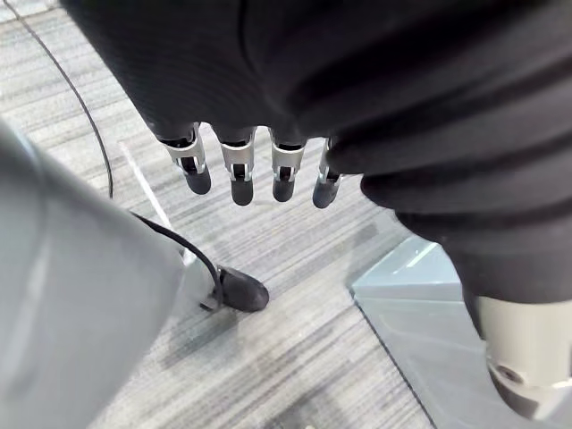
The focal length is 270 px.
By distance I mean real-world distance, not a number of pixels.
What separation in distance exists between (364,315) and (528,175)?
0.59 m

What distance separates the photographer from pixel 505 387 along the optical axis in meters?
0.14

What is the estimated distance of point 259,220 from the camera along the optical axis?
57.4 centimetres

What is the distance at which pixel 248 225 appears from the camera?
0.56 m

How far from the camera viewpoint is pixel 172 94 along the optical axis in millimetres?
64

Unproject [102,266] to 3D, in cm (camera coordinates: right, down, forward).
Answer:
(-9.9, 2.2, 13.9)

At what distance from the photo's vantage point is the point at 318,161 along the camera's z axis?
0.64 m

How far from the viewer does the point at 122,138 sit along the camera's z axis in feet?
1.77

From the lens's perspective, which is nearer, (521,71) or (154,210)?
(521,71)

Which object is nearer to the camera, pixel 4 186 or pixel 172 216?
pixel 4 186

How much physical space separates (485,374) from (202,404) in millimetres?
448

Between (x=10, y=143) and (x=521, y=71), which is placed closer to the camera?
(x=521, y=71)

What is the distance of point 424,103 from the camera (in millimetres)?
49

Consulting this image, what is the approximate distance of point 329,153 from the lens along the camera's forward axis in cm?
7.0

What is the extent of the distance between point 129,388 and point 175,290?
1.159 feet

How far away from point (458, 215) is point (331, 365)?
1.845 feet

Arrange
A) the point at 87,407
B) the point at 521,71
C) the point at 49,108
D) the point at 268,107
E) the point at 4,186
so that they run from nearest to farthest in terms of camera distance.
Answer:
the point at 521,71
the point at 268,107
the point at 4,186
the point at 87,407
the point at 49,108

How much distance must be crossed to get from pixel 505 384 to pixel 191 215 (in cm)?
51.9

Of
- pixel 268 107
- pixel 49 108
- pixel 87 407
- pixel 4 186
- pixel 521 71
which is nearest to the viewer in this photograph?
pixel 521 71

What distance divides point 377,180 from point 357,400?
24.08 inches

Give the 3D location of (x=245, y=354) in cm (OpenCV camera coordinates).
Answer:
(-9.2, 24.8, 51.1)

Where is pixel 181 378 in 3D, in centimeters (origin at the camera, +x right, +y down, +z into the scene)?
(-19.8, 27.4, 47.7)

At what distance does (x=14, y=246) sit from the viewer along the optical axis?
100 millimetres
